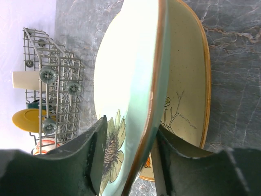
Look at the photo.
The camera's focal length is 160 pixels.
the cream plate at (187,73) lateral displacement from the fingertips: Right: 5.3 cm.
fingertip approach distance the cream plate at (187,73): 2.5 cm.
